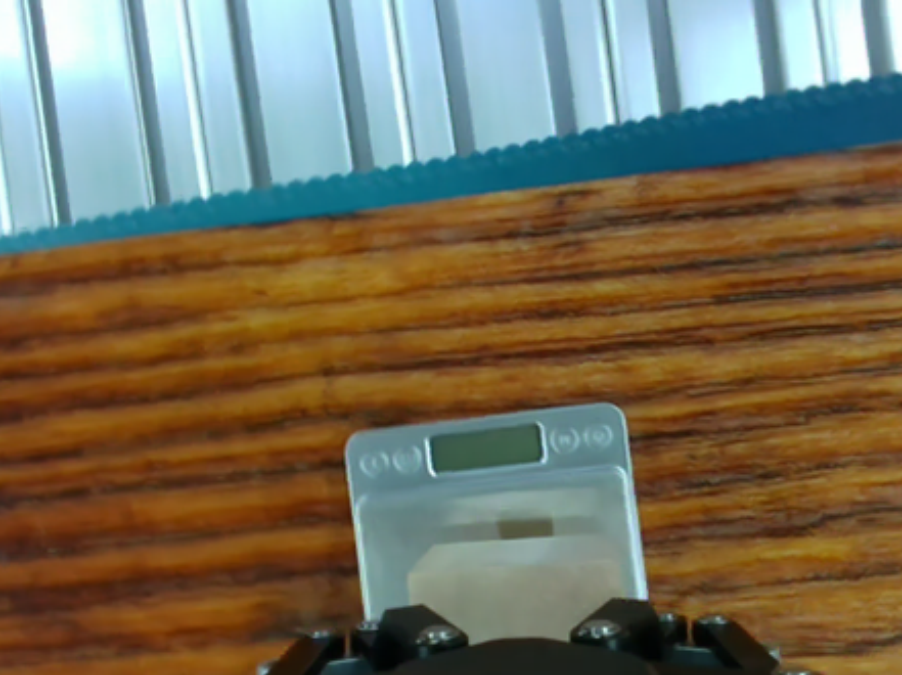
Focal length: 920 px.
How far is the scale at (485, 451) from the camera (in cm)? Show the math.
Actual size ≈ 10.3 cm
Edge pixels: (358, 546), (634, 513)
Apparent size = √((634 − 358)² + (546 − 513)²) = 278 px
Depth = focal length × actual size / apparent size = 920 × 10.3 / 278 = 34.1 cm
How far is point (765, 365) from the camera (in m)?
0.35
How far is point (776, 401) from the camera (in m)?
0.35
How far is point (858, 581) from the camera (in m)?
0.35
